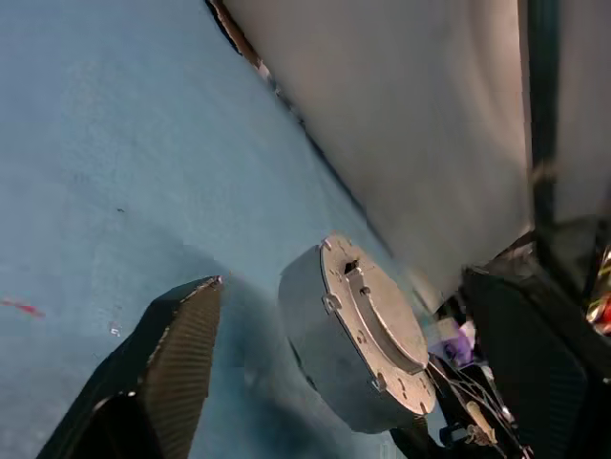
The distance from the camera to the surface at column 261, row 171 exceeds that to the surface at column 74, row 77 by 0.18 m.
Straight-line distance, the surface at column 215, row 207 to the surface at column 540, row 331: 0.20 m.
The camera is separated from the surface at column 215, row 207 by 0.24 m.
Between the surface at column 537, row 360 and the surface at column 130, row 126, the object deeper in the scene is the surface at column 130, row 126.
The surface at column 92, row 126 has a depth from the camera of 0.17 m.
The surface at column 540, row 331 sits 0.07 m from the camera.
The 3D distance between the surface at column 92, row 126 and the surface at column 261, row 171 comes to 0.19 m.
